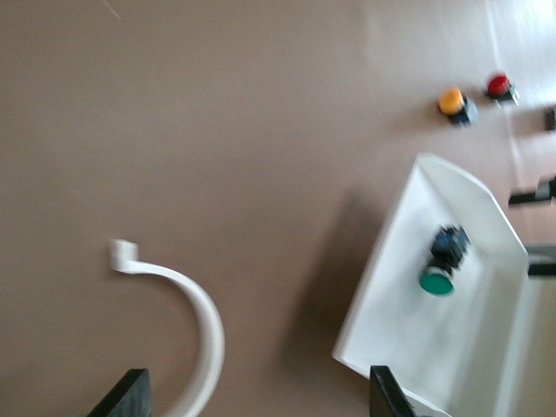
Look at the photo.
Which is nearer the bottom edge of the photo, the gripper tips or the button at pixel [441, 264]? The gripper tips are closer to the bottom edge than the button at pixel [441, 264].
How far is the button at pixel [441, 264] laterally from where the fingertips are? It's 19.1 cm to the right.
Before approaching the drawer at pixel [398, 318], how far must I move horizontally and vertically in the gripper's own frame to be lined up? Shift 13.5 cm to the right and 5.2 cm down.
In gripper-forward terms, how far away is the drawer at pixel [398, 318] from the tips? Roughly 24.4 cm.
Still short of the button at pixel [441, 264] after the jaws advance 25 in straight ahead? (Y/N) N
